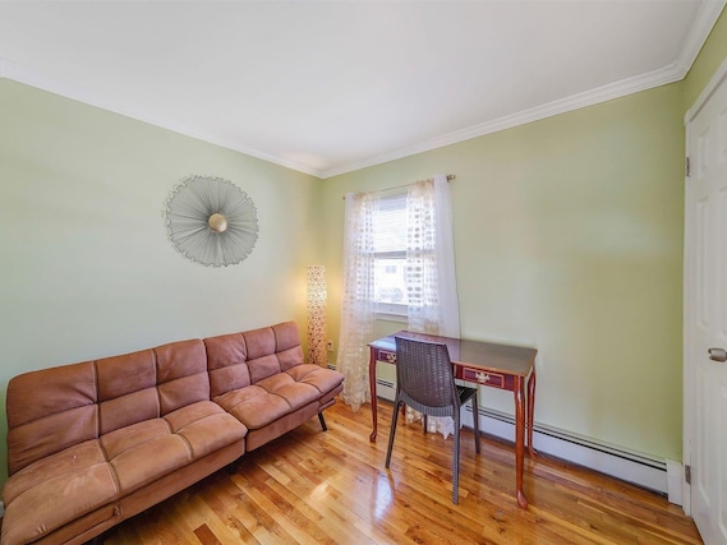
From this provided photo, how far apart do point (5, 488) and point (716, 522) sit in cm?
315

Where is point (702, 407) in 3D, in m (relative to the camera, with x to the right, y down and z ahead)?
(1.66, 0.66, 1.41)

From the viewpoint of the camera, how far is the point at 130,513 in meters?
1.38

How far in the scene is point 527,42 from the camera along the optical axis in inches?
57.8

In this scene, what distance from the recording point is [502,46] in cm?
149

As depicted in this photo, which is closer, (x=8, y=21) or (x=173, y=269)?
(x=8, y=21)

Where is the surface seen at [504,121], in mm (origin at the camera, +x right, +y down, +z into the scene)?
(1078, -1154, 2204)

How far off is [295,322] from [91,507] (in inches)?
79.3

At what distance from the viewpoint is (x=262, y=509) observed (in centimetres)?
163

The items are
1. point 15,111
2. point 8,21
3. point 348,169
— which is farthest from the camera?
point 348,169

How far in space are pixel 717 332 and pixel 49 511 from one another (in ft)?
9.49

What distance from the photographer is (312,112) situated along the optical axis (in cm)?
215

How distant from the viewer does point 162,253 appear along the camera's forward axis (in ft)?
7.27

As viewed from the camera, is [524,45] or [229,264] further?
[229,264]

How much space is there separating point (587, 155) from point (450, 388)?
179 cm

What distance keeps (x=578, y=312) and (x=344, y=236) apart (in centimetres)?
217

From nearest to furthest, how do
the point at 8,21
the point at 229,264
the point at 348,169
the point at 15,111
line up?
the point at 8,21, the point at 15,111, the point at 229,264, the point at 348,169

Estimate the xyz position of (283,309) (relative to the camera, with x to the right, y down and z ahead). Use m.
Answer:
(-0.85, 0.39, 3.04)

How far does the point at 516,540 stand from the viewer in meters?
1.43

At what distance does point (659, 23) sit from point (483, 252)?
1.47 metres

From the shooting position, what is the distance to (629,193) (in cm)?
179

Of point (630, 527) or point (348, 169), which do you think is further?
point (348, 169)

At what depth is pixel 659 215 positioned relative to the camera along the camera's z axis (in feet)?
5.57
